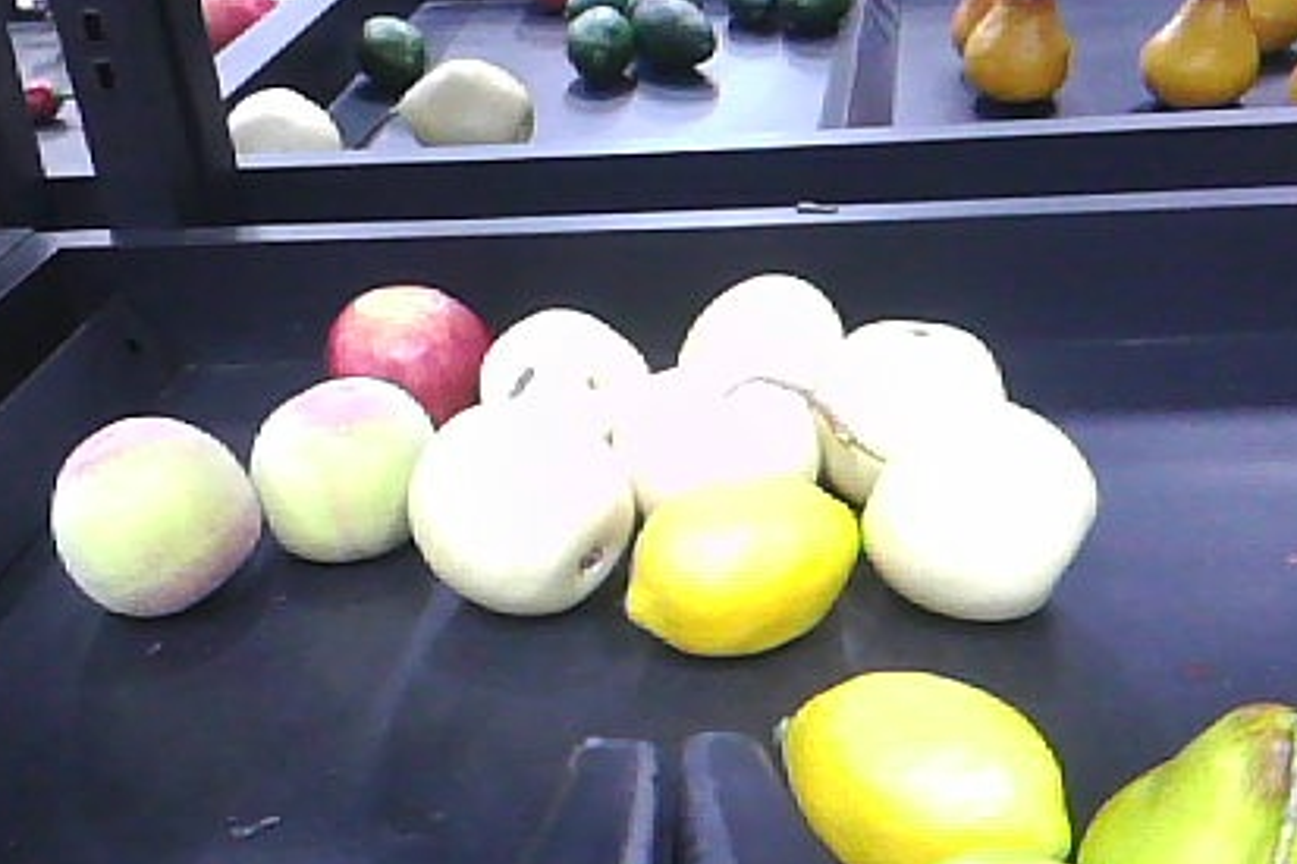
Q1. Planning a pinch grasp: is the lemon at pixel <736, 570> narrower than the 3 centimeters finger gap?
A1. nope

